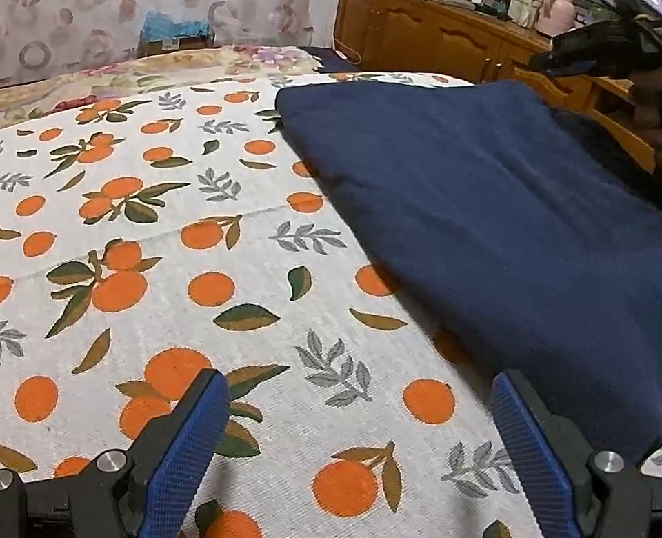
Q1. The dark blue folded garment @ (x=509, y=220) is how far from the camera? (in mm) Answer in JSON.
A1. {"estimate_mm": 247}

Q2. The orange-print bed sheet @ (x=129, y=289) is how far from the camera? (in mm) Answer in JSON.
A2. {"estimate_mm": 185}

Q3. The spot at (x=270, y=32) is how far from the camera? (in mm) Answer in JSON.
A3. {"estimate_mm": 1961}

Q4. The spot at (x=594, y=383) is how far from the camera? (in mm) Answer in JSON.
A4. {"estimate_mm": 145}

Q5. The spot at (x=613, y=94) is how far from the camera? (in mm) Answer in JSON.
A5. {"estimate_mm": 1061}

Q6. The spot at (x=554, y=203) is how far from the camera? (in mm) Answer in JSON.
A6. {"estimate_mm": 268}

